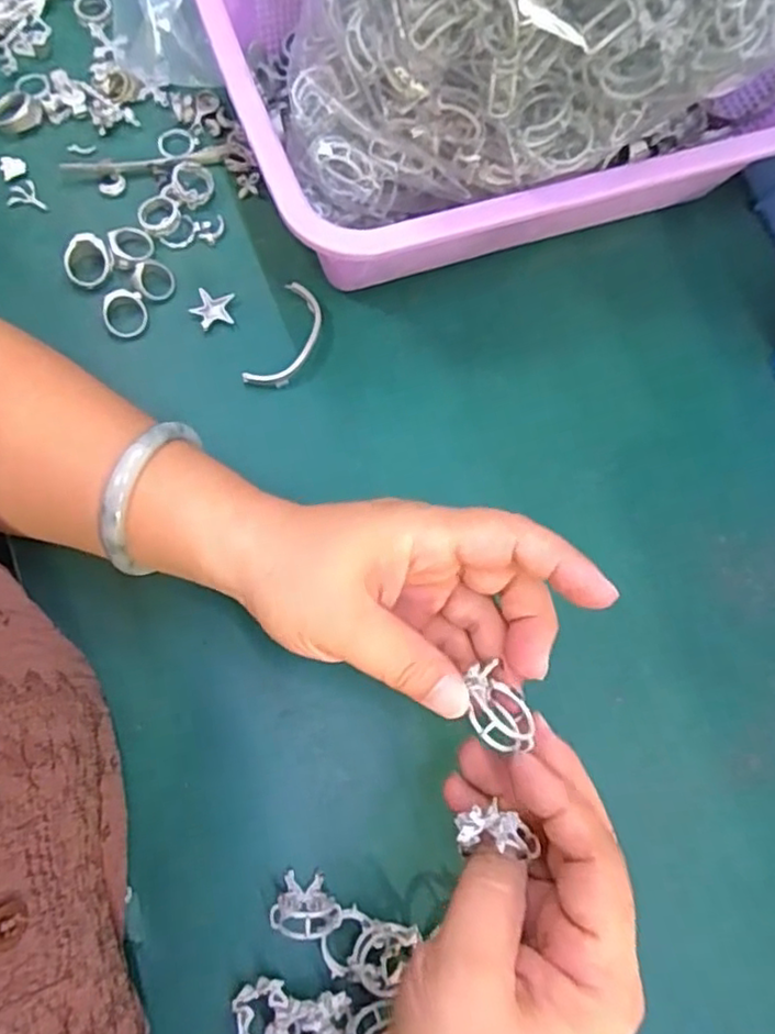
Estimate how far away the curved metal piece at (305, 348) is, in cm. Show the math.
Edge pixels: (306, 286), (254, 389)
Physical size: about 6.2 cm
Size in pixels = sqrt((306 - 254)^2 + (389 - 286)^2) = 115 px
Focal length: about 690 px
Distance = focal length * physical size / size in pixels = 690 * 6.2 / 115 = 37.2 cm
